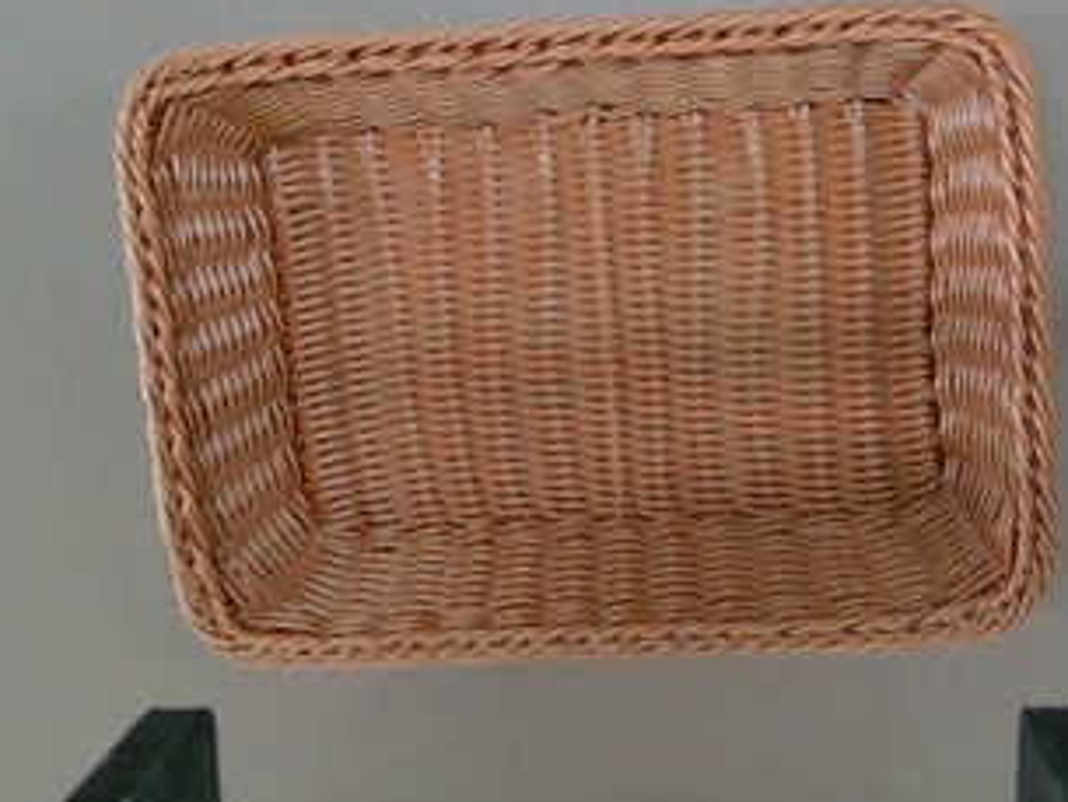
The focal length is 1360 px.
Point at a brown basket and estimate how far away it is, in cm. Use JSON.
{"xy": [562, 334], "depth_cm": 56.7}
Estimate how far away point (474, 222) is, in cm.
56.2
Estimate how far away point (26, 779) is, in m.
0.61
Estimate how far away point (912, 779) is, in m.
0.59
